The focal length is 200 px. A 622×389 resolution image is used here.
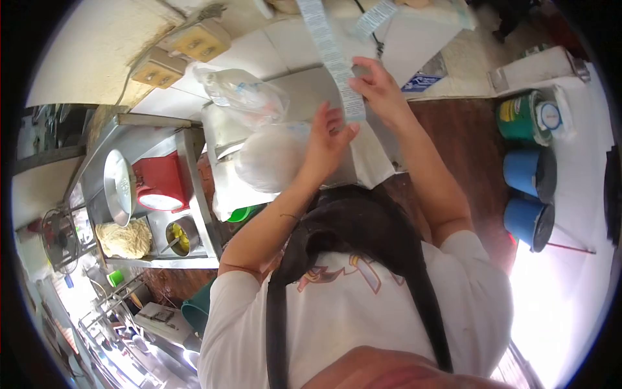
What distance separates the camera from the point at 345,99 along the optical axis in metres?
0.33

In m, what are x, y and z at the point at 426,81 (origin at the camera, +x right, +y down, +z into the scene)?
(0.673, -0.703, 0.931)

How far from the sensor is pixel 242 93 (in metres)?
0.30

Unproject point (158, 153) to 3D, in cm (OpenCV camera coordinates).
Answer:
(-74.3, -20.5, 70.9)

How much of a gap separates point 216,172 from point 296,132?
0.39 m

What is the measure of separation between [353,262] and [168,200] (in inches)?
29.30

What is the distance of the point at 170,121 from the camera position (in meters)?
0.61

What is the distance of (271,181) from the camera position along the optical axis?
1.068 feet

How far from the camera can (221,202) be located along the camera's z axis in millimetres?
706

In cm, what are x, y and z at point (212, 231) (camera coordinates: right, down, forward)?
(-44.1, 14.6, 76.1)

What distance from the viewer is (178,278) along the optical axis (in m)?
1.95

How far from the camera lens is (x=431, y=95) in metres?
1.27

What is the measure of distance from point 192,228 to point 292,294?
2.814ft

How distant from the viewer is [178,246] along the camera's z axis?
0.74 meters

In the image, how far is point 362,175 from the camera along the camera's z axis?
65.8 centimetres

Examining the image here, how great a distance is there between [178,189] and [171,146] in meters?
0.20
